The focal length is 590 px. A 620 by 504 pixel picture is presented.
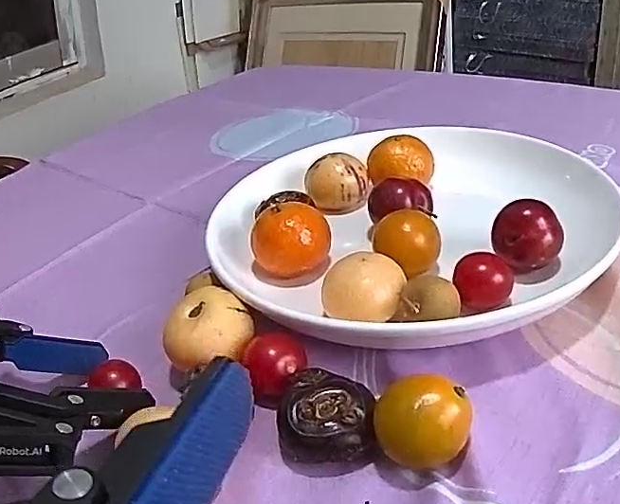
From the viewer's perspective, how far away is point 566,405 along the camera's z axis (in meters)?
0.234

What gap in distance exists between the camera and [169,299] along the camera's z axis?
0.360m

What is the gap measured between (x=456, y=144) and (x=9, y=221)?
1.374 ft

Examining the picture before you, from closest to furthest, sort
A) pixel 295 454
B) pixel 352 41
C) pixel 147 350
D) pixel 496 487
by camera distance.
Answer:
pixel 496 487, pixel 295 454, pixel 147 350, pixel 352 41

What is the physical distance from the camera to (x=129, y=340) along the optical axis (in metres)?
0.329

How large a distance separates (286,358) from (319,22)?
1.467 meters

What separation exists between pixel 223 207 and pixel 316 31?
1333 millimetres

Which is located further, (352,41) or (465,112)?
(352,41)

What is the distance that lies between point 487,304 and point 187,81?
1.588 metres

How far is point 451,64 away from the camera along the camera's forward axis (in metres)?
1.478

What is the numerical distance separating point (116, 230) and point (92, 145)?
0.270m

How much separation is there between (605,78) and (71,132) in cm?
139.0

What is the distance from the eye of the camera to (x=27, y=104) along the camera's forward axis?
1332 mm

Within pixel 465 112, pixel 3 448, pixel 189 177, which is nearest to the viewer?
pixel 3 448

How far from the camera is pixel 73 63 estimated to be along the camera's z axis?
149.6cm

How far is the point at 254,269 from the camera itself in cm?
35.3

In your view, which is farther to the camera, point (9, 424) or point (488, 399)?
point (488, 399)

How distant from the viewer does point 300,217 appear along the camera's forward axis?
12.99 inches

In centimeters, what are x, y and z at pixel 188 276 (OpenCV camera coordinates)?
(-8.1, 1.6, 38.1)

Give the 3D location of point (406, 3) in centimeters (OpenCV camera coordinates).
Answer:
(22.5, -63.8, 138.7)

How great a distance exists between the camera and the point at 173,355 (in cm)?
27.6

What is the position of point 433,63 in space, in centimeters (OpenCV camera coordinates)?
(29.7, -47.3, 137.8)

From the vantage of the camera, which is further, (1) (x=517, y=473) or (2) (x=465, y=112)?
(2) (x=465, y=112)
